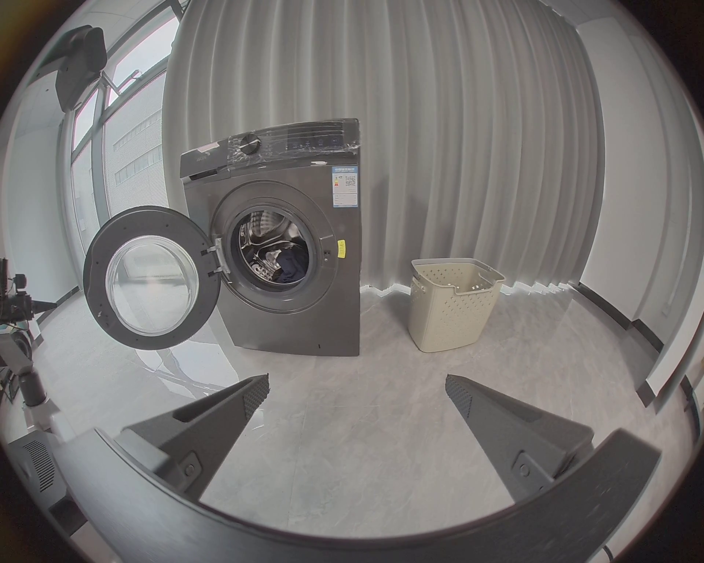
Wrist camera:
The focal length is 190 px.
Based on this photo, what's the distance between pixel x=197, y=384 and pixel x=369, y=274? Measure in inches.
43.3 in.

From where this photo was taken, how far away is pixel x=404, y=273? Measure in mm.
1245 mm.

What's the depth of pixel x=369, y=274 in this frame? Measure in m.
1.228 m.

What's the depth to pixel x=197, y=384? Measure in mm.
595 mm.

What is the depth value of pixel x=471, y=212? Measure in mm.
1027 mm.

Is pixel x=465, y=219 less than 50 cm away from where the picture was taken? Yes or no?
No.

